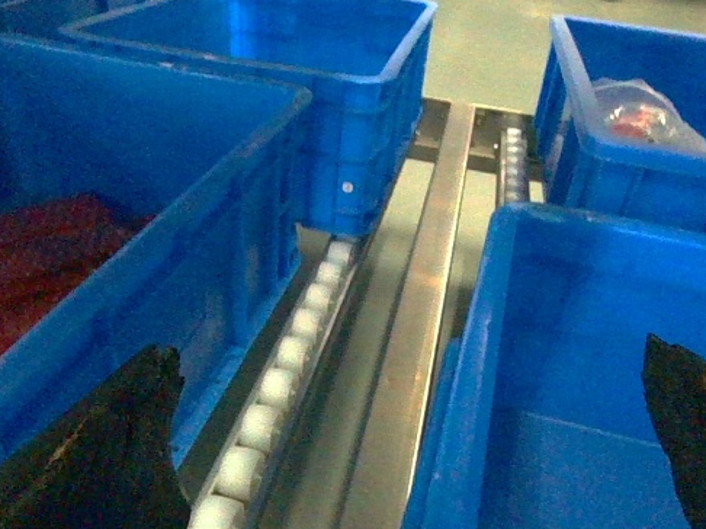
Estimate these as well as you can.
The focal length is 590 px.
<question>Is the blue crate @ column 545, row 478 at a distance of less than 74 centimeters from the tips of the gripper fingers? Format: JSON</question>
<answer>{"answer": true}</answer>
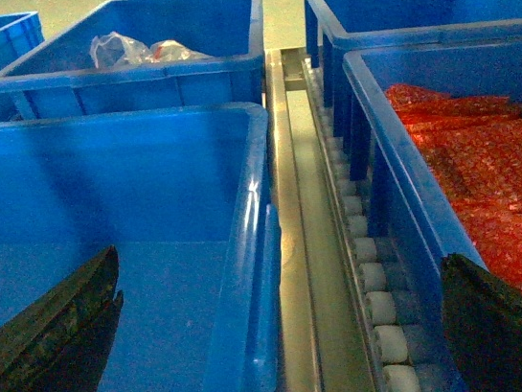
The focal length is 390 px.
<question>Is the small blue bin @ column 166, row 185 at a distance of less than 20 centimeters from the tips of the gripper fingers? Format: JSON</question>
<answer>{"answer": false}</answer>
